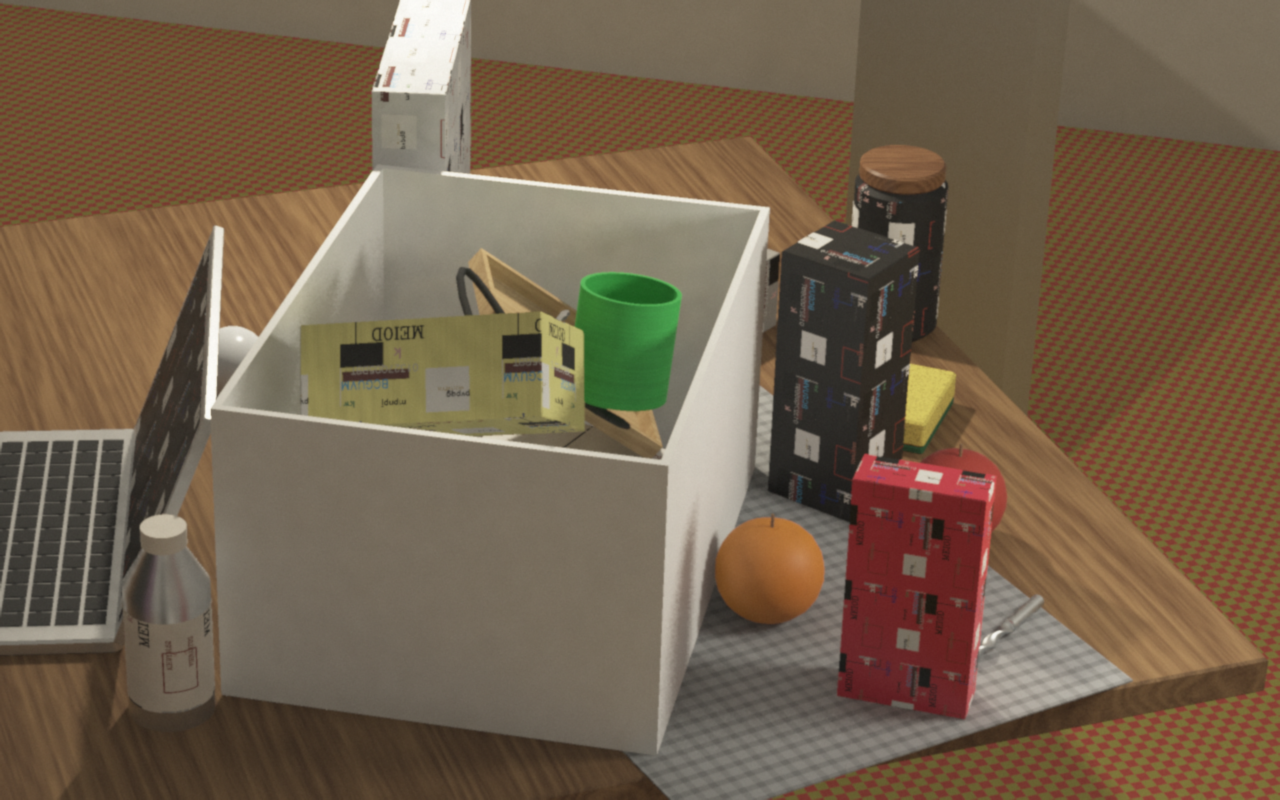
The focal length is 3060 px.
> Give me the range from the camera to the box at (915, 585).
2.03m
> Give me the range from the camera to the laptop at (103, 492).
2.28m
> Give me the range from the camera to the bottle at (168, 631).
2.00m
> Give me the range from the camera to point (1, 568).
2.18m
